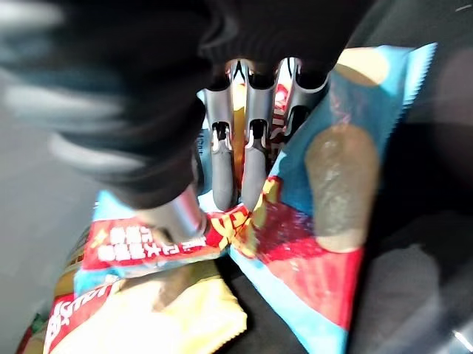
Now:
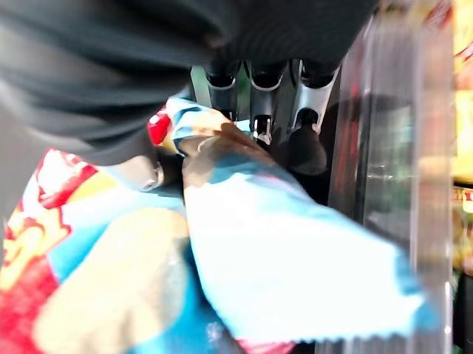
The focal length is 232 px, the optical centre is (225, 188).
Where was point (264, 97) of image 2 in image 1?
moved
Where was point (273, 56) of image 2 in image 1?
on the gripper
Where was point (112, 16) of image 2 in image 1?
on the gripper
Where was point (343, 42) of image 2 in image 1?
on the gripper
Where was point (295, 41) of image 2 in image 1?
on the gripper
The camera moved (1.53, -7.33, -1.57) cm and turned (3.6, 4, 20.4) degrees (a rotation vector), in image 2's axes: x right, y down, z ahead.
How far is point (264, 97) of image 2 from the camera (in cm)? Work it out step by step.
In image 1: it moved, so can't triangulate
Depth by eye ≈ 12.7 cm
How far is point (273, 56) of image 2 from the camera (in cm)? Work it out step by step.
In image 1: it moves with the camera, so can't triangulate
Depth by eye ≈ 7.3 cm
